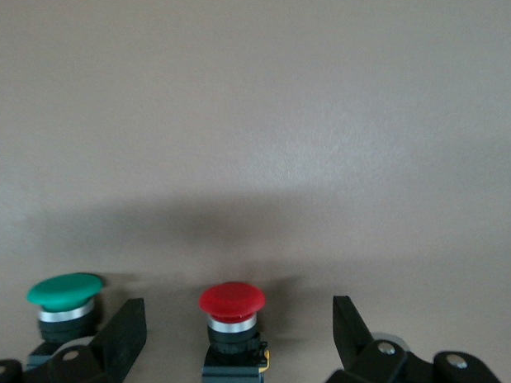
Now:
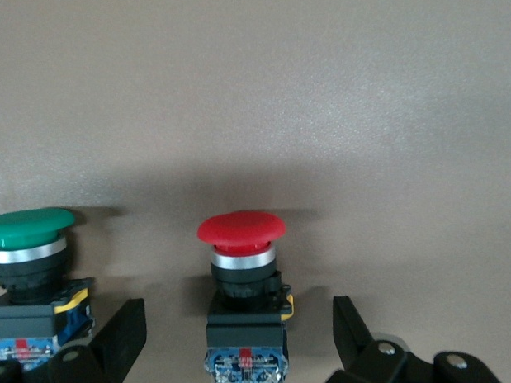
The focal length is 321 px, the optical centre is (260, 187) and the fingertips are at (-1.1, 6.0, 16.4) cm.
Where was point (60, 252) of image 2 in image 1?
[90, 312]
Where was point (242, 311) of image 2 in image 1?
[230, 364]
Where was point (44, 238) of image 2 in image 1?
[80, 302]
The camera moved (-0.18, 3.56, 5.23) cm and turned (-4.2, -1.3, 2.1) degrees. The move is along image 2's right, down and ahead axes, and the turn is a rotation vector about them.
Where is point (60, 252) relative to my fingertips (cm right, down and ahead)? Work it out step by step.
Same point in image 1: (90, 312)
Lens distortion: small
Corrected for the turn = (90, 312) rotated by (4.2, 1.3, -2.1) degrees = (107, 290)
Shift in x = 107 − 60 = 47 px
Pixels from centre = 107 − 260 = -153 px
Depth = (focal length × move right − pixels from centre × move ahead) / shift = (321 × (-0.18) − (-153) × 5.23) / 47 = (-57.78 − (-800.19)) / 47 = 742.41 / 47 = 15.8 cm
Right of the camera ≈ -10.0 cm
Down from the camera ≈ 3.3 cm
From the fingertips = (right, down, depth) − fingertips = (-10.0, 3.3, 15.8) − (-1.1, 6.0, 16.4) = (-8.9, -2.7, -0.6) cm
Between the fingers? no
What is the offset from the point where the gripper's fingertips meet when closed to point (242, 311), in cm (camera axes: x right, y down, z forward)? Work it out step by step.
Same point in image 1: (230, 364)
Lens distortion: small
Corrected for the turn = (230, 364) rotated by (4.2, 1.3, -2.1) degrees = (244, 335)
Shift in y = 335 − 311 = 24 px
Pixels from centre = 335 − 187 = 148 px
Depth = (focal length × move down − pixels from centre × move ahead) / shift = (321 × 3.56 − 148 × 5.23) / 24 = (1142.76 − 774.04) / 24 = 368.72 / 24 = 15.4 cm
Right of the camera = (x − centre x) × depth / focal length = (242 − 260) × 15.4 / 321 = -0.9 cm
Down from the camera = (y − centre y) × depth / focal length = (311 − 187) × 15.4 / 321 = 5.9 cm
From the fingertips = (right, down, depth) − fingertips = (-0.9, 5.9, 15.4) − (-1.1, 6.0, 16.4) = (0.2, -0.1, -1.0) cm
Between the fingers? yes
